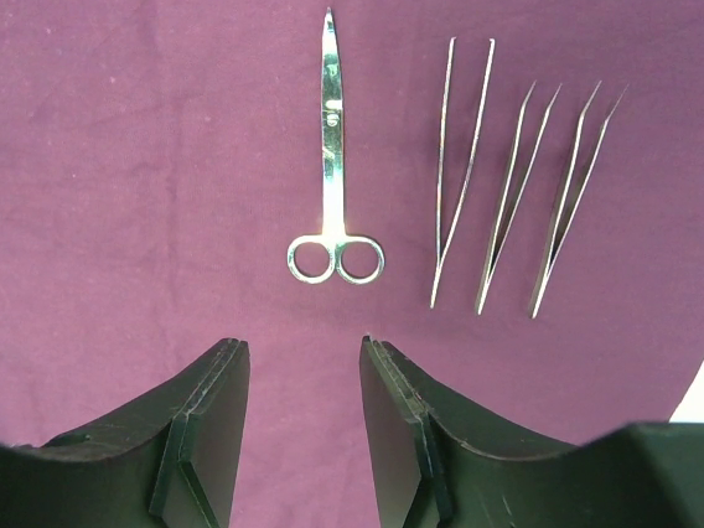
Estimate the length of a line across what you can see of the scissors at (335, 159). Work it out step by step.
Real span ≈ 11.9 cm
Endpoints: (335, 29), (335, 270)
Span in the image = 270 - 29 = 241 px
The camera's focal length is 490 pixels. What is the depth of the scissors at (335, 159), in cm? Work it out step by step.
Distance = focal length × real span / span in the image = 490 × 11.9 / 241 = 24.2 cm
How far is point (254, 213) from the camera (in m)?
0.264
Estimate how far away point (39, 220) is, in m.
0.285
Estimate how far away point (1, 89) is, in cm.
25.4
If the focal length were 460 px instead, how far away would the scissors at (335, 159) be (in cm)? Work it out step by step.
Distance = focal length × real span / span in the image = 460 × 11.9 / 241 = 22.7 cm
